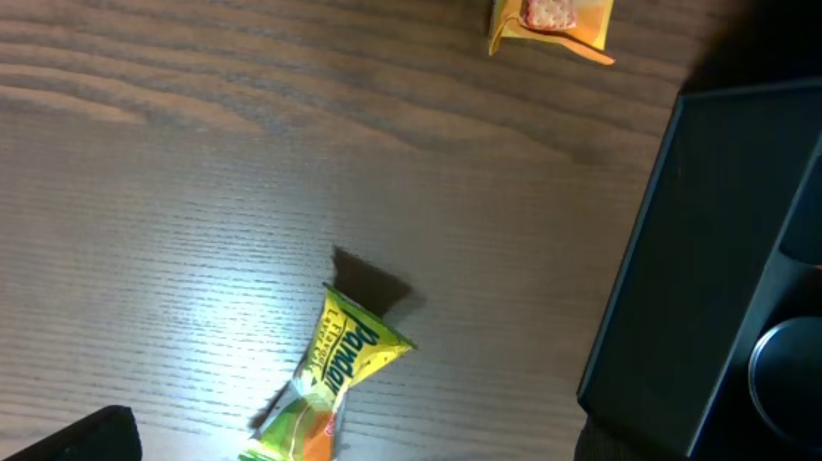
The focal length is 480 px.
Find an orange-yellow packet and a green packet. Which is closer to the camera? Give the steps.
Orange-yellow packet: at (581, 37), depth ≈ 21.2 cm
Green packet: at (358, 345), depth ≈ 23.7 cm
Depths: 21.2 < 23.7
Answer: orange-yellow packet
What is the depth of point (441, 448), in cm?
29.8
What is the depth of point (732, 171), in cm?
20.8
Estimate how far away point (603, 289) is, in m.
0.27
